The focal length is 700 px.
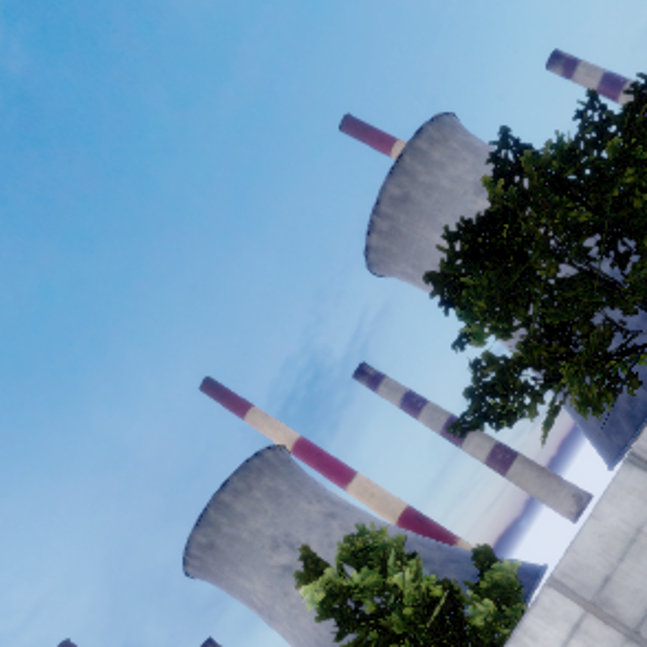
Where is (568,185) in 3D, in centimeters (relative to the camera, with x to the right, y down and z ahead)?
(535, -284, 1535)

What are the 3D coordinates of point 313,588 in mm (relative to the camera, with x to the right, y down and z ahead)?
(-200, 6644, 16756)

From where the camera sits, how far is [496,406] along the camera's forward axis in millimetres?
17273

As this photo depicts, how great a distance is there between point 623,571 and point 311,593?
7.64 meters

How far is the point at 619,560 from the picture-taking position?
12.6m

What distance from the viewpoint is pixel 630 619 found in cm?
1238

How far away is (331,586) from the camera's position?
17084 millimetres

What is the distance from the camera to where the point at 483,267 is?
643 inches

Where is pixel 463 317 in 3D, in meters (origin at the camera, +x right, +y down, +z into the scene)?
(3.36, -0.03, 16.52)

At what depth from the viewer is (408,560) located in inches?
685

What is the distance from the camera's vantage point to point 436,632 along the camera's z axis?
1486 cm

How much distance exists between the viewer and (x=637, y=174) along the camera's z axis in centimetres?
1486

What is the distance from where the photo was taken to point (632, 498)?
12735 mm
